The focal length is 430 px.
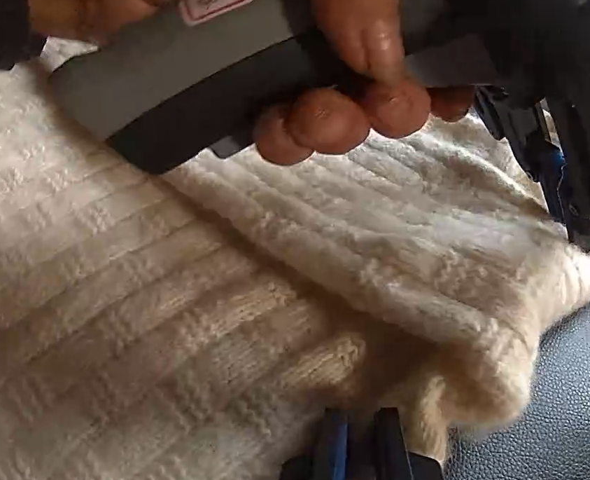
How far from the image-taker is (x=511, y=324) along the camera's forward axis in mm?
123

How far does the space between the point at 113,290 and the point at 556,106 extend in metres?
0.15

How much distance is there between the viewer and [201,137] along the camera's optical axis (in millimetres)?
108

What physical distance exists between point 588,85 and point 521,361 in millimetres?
86

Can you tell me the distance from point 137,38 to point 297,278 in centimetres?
10.0

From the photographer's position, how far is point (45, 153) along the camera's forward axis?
20.4cm

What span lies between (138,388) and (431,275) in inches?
4.02

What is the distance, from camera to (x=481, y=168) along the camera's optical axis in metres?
0.20

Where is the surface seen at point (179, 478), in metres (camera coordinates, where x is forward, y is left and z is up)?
(0.102, 0.034, -0.063)

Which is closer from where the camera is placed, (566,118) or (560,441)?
(566,118)

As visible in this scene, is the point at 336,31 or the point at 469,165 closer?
the point at 336,31

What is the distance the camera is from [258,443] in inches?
4.42

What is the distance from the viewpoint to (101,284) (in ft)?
0.48

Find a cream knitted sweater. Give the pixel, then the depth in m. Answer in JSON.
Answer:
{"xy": [38, 321], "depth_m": 0.130}

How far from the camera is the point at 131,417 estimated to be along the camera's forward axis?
114 millimetres

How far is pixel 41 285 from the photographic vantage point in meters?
0.14

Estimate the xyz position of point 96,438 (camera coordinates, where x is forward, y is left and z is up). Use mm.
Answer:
(107, 60, -54)

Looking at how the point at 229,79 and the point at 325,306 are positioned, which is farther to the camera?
the point at 325,306
